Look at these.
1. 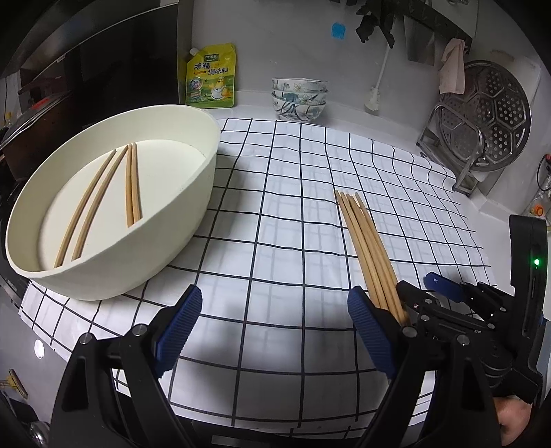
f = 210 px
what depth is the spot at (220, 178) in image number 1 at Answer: 26.3 centimetres
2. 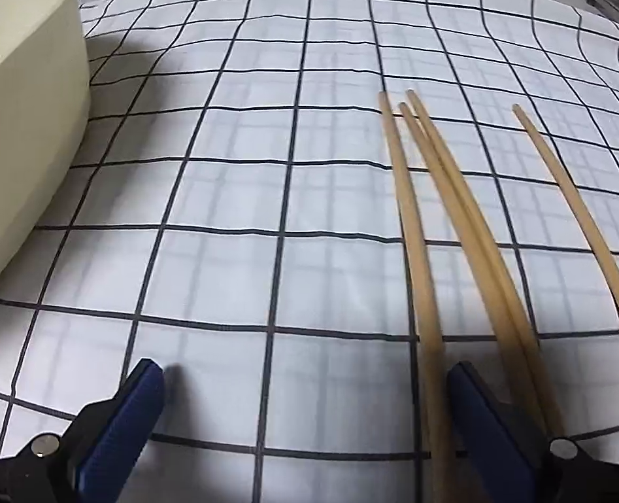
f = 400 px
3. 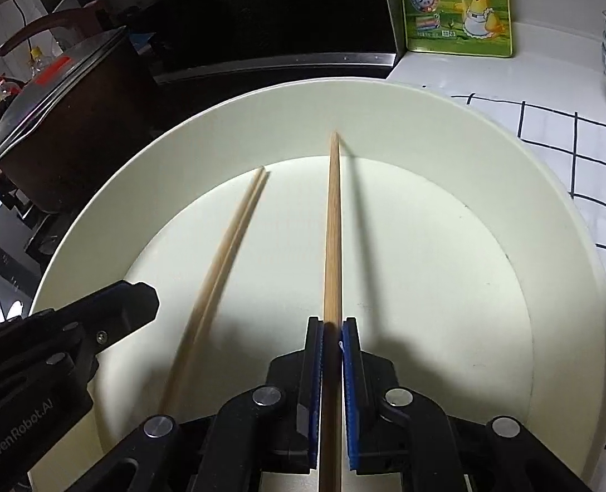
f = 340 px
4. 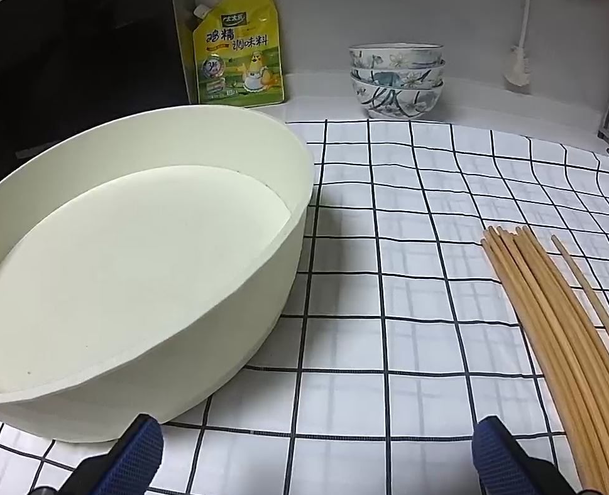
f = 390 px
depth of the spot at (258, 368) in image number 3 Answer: 16.2 centimetres
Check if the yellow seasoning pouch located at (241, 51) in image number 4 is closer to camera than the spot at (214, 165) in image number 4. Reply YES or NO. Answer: NO
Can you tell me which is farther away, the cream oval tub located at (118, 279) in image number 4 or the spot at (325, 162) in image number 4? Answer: the spot at (325, 162) in image number 4
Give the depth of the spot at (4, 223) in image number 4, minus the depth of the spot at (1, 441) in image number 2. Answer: 16.9 centimetres
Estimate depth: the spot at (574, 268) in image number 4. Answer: 25.5 centimetres
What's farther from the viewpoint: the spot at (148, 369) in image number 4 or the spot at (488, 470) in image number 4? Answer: the spot at (148, 369) in image number 4
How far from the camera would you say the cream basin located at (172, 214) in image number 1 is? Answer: 13.0 centimetres
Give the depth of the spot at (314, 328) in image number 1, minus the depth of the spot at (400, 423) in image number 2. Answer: 4.7 centimetres
